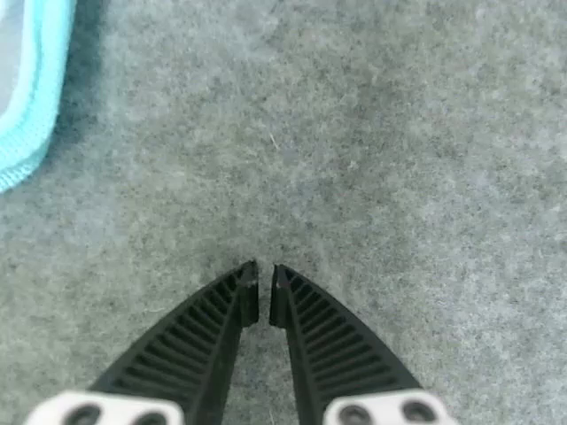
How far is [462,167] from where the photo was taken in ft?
0.588

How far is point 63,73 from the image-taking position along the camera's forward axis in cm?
15.1

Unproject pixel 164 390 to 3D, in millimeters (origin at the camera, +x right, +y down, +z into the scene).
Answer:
(-26, 36, 81)

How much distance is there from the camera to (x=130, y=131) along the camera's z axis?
16.4 cm

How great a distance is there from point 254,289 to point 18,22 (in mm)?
136

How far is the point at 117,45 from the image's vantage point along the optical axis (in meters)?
0.165

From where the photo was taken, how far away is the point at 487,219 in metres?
0.178

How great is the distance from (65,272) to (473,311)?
0.169 m

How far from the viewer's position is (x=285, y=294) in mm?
120

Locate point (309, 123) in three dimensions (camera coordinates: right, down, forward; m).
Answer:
(0.008, -0.039, 0.173)

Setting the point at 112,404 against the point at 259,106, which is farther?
the point at 259,106

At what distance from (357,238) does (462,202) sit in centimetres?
5.0

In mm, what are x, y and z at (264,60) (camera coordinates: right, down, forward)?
(-12, -66, 173)

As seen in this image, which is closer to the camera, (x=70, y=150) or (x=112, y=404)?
(x=112, y=404)

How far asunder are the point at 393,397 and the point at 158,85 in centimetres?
14.7

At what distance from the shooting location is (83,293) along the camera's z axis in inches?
6.14

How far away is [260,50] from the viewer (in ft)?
0.566

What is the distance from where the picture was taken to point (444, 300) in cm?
17.4

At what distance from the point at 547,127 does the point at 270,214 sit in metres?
0.134

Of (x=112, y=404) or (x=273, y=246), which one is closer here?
(x=112, y=404)

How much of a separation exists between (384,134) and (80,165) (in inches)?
5.00
